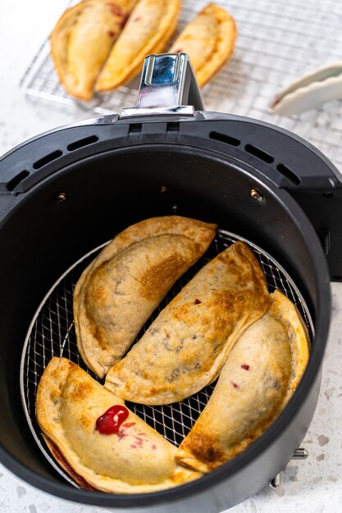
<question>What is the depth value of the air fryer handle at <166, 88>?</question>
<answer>0.68 m.</answer>
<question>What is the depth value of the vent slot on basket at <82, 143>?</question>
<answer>0.67 m.</answer>
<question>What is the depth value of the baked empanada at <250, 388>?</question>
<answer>0.63 m.</answer>
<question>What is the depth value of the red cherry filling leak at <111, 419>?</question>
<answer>0.64 m.</answer>
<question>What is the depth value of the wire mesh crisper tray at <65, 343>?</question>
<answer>0.70 m.</answer>
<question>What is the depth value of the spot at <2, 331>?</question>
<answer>0.67 m.</answer>
